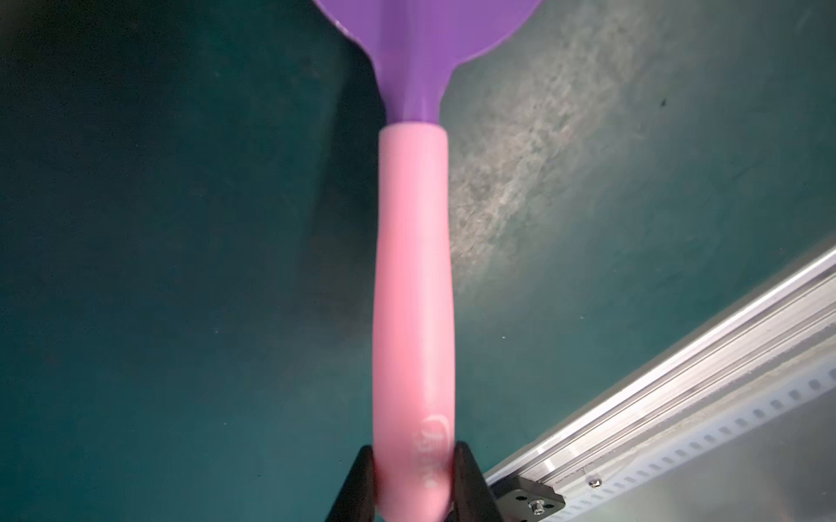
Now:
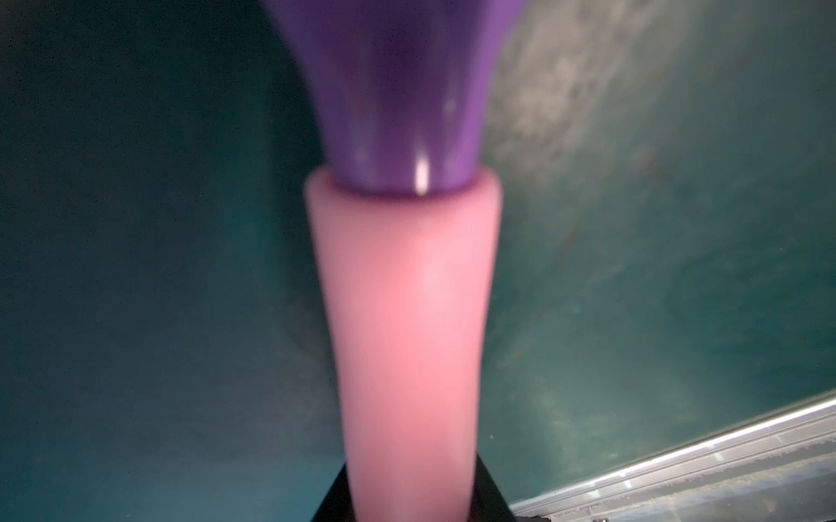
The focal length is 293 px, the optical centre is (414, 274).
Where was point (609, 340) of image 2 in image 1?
[574, 245]
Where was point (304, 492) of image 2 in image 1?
[356, 422]
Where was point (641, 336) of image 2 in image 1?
[591, 242]
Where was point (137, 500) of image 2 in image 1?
[229, 416]
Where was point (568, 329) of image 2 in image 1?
[550, 233]
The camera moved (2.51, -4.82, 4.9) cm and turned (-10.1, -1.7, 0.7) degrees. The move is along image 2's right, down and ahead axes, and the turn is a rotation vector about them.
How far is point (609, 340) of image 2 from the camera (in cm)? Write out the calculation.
Same point in image 1: (574, 245)
Lens distortion: small
With the camera's turn undone = (574, 245) rotated by (10.1, 1.7, -0.7) degrees = (591, 188)
Parallax in y = 188 - 340 = -152 px
Pixels from centre = 188 - 274 = -86 px
Depth = (focal length * move down - pixels from centre * move ahead) / parallax = (293 * (-4.82) - (-86) * 4.9) / (-152) = (-1412.26 - (-421.4)) / (-152) = -990.86 / (-152) = 6.5 cm
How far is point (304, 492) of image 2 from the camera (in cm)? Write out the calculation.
Same point in image 1: (356, 422)
Lens distortion: small, but non-square pixels can throw off triangulation
Depth ≈ 14.4 cm
